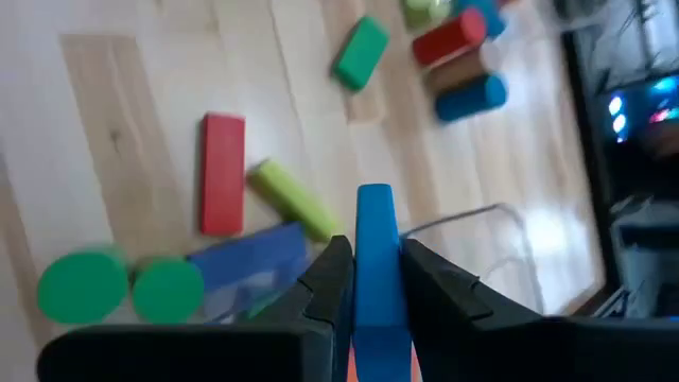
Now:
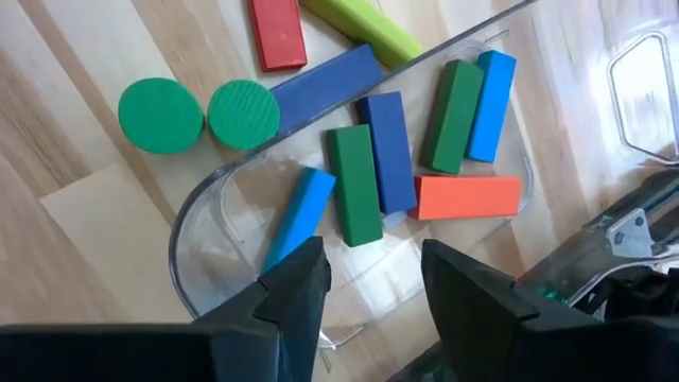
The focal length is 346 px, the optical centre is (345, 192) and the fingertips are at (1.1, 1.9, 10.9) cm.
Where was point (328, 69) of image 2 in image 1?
[258, 239]
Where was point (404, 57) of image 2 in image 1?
[326, 237]
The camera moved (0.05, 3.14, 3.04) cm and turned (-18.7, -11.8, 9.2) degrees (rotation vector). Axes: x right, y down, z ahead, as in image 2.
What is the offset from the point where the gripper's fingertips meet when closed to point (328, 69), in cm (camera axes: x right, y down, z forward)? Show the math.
Same point in image 1: (258, 239)
Lens distortion: small
Corrected for the turn = (258, 239) rotated by (18.7, 11.8, -9.2) degrees = (330, 133)
Parallax in y = 133 − 69 = 64 px
Pixels from centre = 133 − 192 = -59 px
Depth = (focal length × move down − pixels from centre × move ahead) / parallax = (346 × 3.14 − (-59) × 3.04) / 64 = (1086.44 − (-179.36)) / 64 = 1265.8 / 64 = 19.8 cm
Right of the camera = (x − centre x) × depth / focal length = (328 − 345) × 19.8 / 346 = -1.0 cm
Down from the camera = (y − centre y) × depth / focal length = (69 − 192) × 19.8 / 346 = -7.0 cm
Offset = (right, down, depth) − fingertips = (-1.0, -7.0, 19.8) − (1.1, 1.9, 10.9) = (-2.1, -8.9, 8.9) cm
Would the fingertips close on that exact spot? no
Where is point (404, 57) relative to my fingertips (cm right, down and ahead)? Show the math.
Same point in image 1: (326, 237)
Lens distortion: small
Corrected for the turn = (326, 237) rotated by (18.7, 11.8, -9.2) degrees = (397, 120)
Parallax in y = 120 − 57 = 63 px
Pixels from centre = 120 − 192 = -72 px
Depth = (focal length × move down − pixels from centre × move ahead) / parallax = (346 × 3.14 − (-72) × 3.04) / 63 = (1086.44 − (-218.88)) / 63 = 1305.32 / 63 = 20.7 cm
Right of the camera = (x − centre x) × depth / focal length = (404 − 345) × 20.7 / 346 = 3.5 cm
Down from the camera = (y − centre y) × depth / focal length = (57 − 192) × 20.7 / 346 = -8.1 cm
Offset = (right, down, depth) − fingertips = (3.5, -8.1, 20.7) − (1.1, 1.9, 10.9) = (2.4, -10.0, 9.8) cm
Would the fingertips close on that exact spot? no
